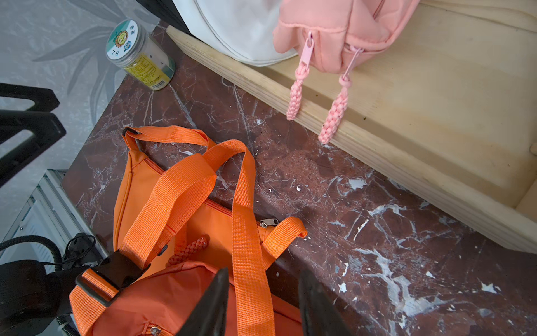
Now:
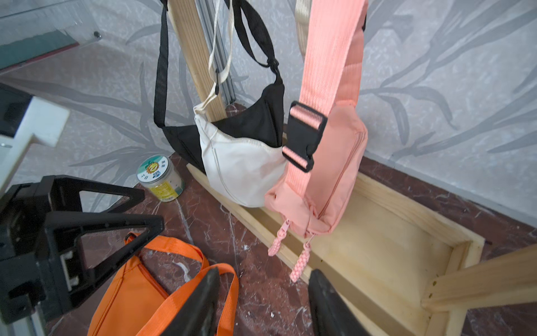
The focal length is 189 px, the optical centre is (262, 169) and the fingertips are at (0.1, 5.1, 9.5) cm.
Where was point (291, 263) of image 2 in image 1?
[320, 122]
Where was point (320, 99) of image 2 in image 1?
out of view
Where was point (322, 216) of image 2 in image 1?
[375, 17]
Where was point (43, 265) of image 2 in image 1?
out of view
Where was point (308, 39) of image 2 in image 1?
out of view
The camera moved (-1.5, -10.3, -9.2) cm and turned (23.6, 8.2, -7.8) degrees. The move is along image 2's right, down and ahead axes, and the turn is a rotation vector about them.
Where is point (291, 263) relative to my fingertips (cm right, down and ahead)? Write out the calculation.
Same point in image 1: (320, 122)
Lens distortion: small, but non-square pixels can throw off triangulation
Depth by eye: about 33.6 cm
Right of the camera: about 5.2 cm
Down from the camera: about 15.6 cm
From the fingertips = (right, down, depth) - fingertips = (5.2, 15.6, 33.6) - (0.1, 5.1, 9.5) = (5.1, 10.5, 24.1) cm
If I closed now, would that point be between the fingertips? no
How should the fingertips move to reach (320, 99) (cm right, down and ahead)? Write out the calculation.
Same point in image 1: out of view, so can't triangulate
Depth by eye: about 17.9 cm
Right of the camera: about 5.5 cm
Down from the camera: about -6.2 cm
From the fingertips = (right, down, depth) - fingertips = (5.5, -6.2, 17.9) - (0.1, 5.1, 9.5) = (5.4, -11.3, 8.4) cm
If I closed now, would that point be between the fingertips? no
